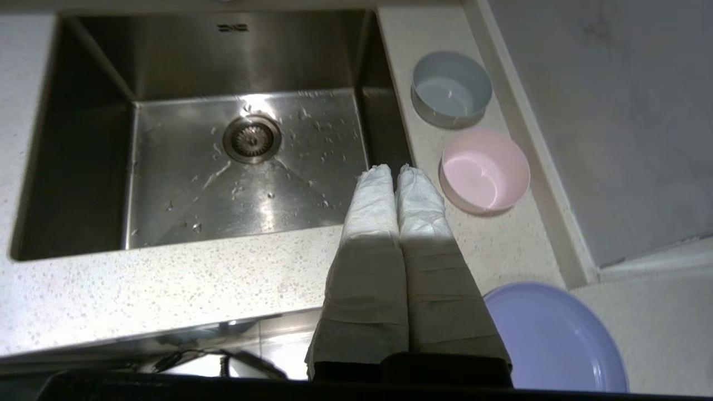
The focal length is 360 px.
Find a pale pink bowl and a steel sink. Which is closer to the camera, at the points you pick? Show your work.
Pale pink bowl: at (484, 170), depth ≈ 52.4 cm
Steel sink: at (245, 167), depth ≈ 72.7 cm
Compare the depths: 52.4 < 72.7
Closer: pale pink bowl
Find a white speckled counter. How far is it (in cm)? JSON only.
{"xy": [167, 284], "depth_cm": 41.5}
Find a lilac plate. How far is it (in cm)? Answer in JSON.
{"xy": [555, 339], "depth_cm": 42.5}
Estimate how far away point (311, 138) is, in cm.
76.7
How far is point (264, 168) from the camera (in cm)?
72.9
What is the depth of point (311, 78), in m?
0.765
